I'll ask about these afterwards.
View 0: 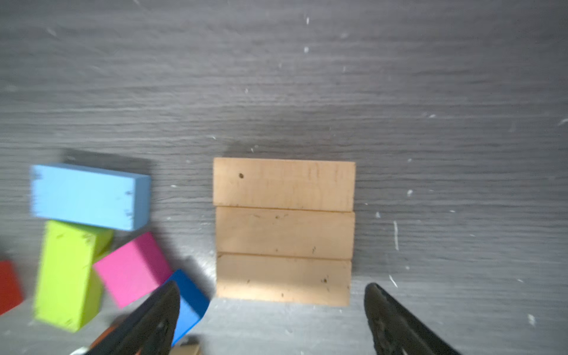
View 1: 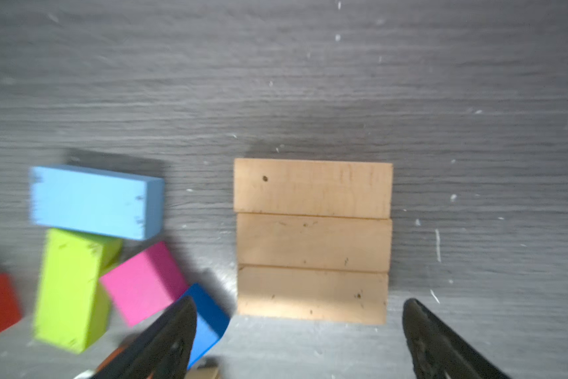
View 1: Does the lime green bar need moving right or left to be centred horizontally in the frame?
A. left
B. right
B
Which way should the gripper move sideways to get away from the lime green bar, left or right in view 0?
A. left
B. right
B
